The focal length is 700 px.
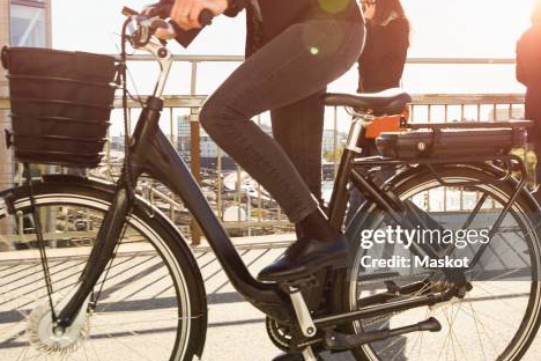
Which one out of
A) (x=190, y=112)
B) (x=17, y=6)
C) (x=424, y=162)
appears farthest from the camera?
(x=17, y=6)

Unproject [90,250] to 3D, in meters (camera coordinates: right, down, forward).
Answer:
(-0.57, 0.22, 2.24)

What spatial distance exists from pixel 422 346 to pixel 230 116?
149 cm

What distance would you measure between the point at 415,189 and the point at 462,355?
805mm

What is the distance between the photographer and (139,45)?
84.4 inches

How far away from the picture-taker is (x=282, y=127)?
270 cm

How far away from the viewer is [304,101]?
2696 mm

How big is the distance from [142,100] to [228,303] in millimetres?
2177

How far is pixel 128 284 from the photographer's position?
14.1 feet

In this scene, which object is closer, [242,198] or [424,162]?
[424,162]

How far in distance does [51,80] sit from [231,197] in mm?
4656

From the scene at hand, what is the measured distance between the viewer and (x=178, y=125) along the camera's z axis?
20.1 ft

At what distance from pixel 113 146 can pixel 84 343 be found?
2.20ft

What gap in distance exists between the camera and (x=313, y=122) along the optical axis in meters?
2.71

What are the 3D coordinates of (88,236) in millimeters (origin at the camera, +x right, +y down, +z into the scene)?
(-606, 186, 2363)

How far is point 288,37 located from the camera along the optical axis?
7.65ft

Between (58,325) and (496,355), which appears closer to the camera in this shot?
(58,325)

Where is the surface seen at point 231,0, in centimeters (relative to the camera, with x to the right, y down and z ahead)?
(-12, -55, 214)

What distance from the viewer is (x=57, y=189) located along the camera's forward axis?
216 centimetres

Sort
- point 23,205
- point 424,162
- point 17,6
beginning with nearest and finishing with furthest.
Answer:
1. point 23,205
2. point 424,162
3. point 17,6

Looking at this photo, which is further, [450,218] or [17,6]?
[17,6]

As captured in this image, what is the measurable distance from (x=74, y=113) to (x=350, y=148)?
0.99 m

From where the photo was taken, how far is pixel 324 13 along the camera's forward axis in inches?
95.3
